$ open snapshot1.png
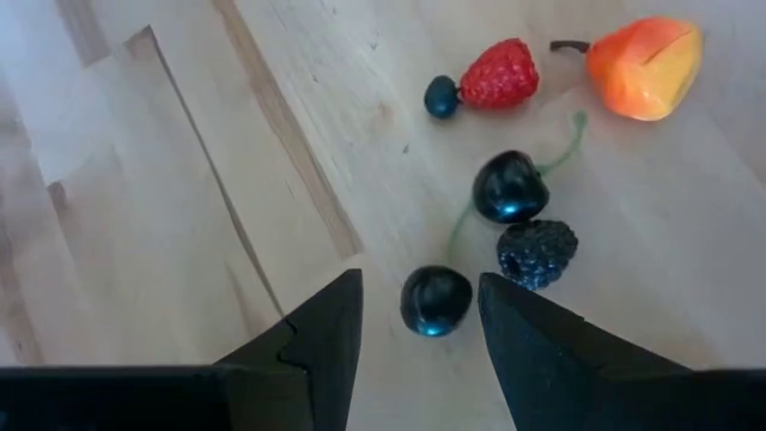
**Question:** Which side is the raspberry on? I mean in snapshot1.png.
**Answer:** right

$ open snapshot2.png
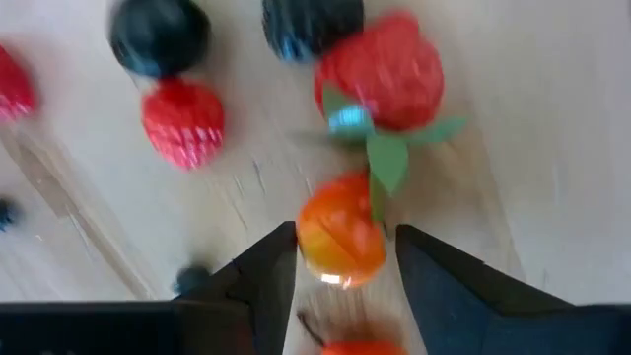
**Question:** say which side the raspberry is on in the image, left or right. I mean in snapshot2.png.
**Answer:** left

